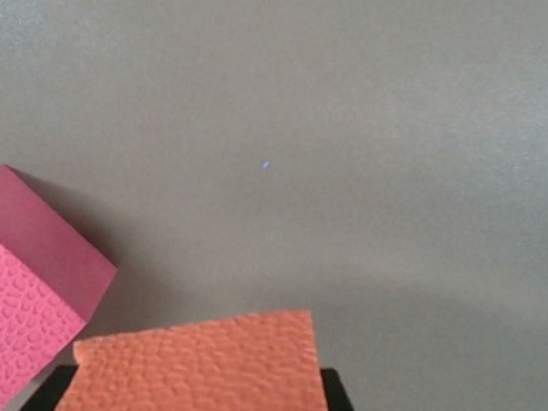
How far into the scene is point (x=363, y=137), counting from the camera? approximately 25.6 cm
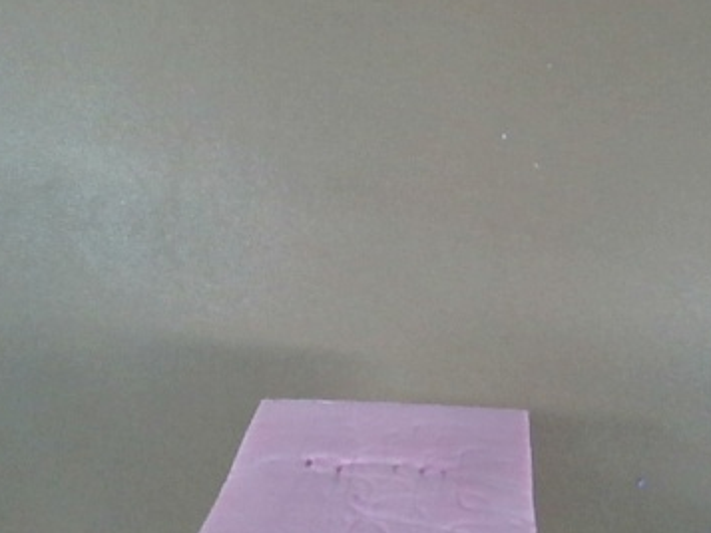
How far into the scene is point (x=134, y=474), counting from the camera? approximately 27.4 cm
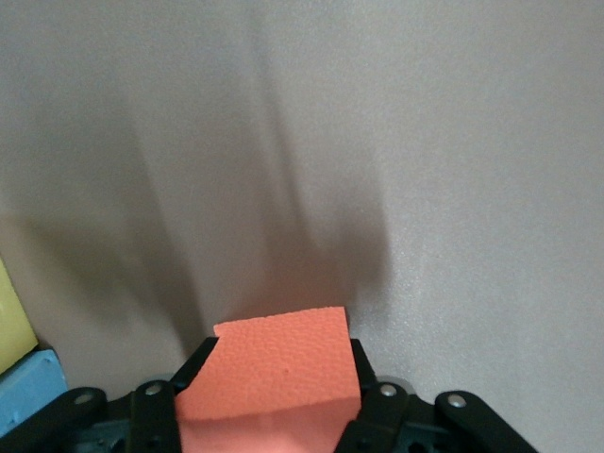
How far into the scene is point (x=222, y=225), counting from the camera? approximately 14.5 cm
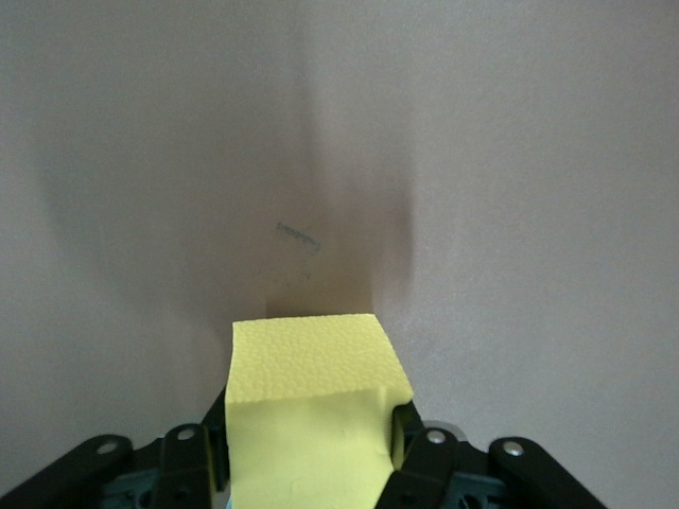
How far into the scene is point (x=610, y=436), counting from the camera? approximately 20.0 cm
